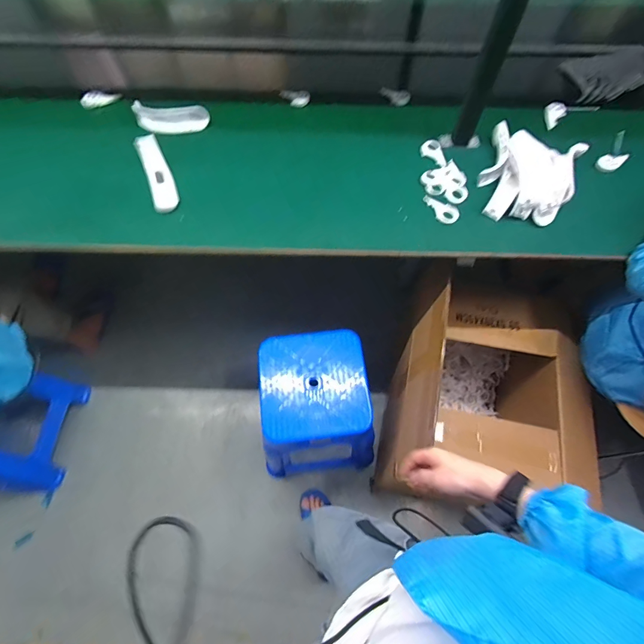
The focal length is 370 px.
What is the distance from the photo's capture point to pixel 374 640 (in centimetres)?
37.6

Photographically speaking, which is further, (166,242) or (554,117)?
(554,117)

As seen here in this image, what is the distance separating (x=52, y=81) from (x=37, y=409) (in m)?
1.971

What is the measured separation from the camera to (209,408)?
1454 millimetres

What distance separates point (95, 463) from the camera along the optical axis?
1.401 metres

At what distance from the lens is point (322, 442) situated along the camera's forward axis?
0.976 metres

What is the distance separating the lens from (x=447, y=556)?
0.327 metres

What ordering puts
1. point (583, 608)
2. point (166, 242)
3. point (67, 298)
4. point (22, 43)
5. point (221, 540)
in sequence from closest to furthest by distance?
point (583, 608) → point (166, 242) → point (221, 540) → point (67, 298) → point (22, 43)

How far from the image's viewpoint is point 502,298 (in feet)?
4.402

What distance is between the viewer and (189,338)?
63.54 inches

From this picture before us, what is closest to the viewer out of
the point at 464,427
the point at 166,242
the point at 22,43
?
the point at 166,242

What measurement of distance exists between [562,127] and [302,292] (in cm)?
105.0

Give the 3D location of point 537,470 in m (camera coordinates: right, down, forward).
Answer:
(0.538, 0.370, 0.926)

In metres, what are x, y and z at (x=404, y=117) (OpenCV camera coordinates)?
(0.236, -0.585, 1.056)

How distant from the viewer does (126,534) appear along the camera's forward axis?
1328 millimetres

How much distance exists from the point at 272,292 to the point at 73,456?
0.976 m

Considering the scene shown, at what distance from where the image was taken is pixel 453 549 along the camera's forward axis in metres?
0.333

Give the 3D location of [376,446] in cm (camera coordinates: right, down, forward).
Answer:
(20.2, 46.1, 136.8)

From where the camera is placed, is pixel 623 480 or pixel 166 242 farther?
pixel 623 480

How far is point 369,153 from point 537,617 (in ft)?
3.327

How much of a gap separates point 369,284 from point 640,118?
939 mm

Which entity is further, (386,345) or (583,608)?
(386,345)

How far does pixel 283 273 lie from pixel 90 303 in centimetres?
76.1
